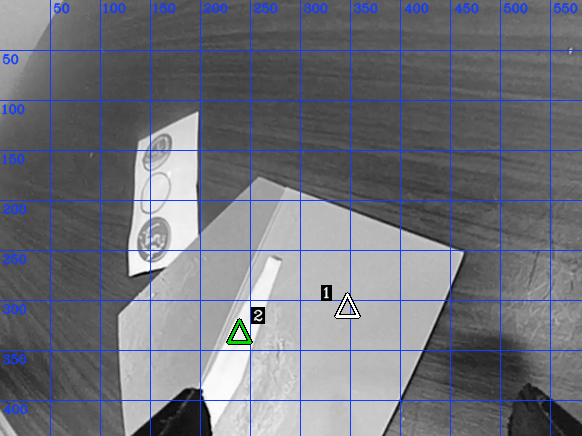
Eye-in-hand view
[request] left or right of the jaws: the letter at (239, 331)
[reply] Looks like left.
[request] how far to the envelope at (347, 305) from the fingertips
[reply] The gap is 12.2cm.
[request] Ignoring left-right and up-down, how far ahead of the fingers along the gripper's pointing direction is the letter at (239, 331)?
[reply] It's 11.6cm.
